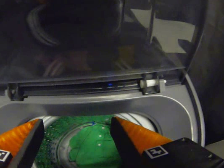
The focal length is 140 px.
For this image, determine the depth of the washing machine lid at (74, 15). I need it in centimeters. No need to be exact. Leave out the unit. 11
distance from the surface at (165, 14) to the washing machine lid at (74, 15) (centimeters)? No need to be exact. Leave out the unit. 10
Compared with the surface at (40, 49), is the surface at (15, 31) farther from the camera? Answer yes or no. no
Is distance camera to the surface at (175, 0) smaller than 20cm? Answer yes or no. yes
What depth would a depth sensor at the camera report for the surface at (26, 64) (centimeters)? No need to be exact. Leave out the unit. 16
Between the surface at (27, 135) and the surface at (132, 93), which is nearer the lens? surface at (27, 135)
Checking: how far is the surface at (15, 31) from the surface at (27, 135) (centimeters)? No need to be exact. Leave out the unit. 13
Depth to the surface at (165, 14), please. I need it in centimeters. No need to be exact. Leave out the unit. 13
